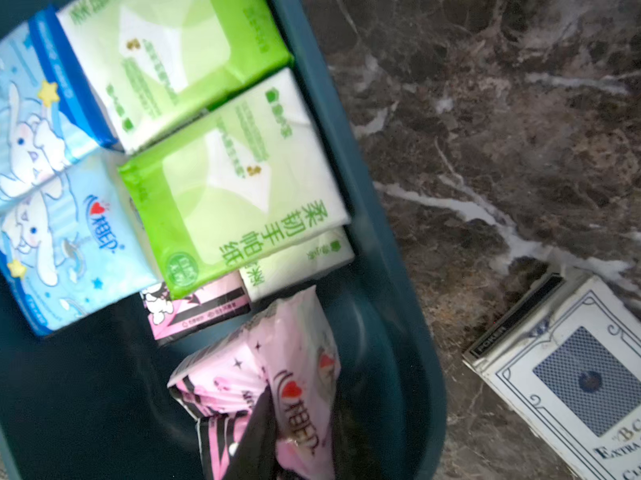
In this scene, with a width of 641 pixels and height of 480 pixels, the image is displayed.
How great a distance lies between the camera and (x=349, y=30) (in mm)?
150

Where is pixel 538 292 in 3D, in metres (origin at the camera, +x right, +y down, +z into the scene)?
(0.108, 0.024, 0.143)

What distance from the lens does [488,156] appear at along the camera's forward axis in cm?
14.8

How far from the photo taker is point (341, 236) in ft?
0.39

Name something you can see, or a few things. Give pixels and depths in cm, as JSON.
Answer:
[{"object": "card deck", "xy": [588, 373], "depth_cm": 12.9}]

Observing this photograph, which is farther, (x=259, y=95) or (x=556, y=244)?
(x=556, y=244)

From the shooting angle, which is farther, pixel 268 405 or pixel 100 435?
pixel 100 435

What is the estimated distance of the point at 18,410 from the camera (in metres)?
0.10

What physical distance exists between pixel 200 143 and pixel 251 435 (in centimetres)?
8.5

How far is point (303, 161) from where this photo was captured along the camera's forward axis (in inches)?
3.61

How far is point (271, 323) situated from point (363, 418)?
8.8 cm

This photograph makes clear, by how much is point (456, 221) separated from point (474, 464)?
12.4 cm

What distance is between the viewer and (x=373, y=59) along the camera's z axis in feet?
0.49

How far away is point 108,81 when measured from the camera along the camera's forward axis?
93mm

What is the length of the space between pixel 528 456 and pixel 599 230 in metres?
0.12

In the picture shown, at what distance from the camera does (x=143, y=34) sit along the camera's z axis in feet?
0.29

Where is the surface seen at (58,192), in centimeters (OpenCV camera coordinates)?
(-10.3, -1.7, 9.8)

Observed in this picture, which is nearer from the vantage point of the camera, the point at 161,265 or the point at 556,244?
the point at 161,265
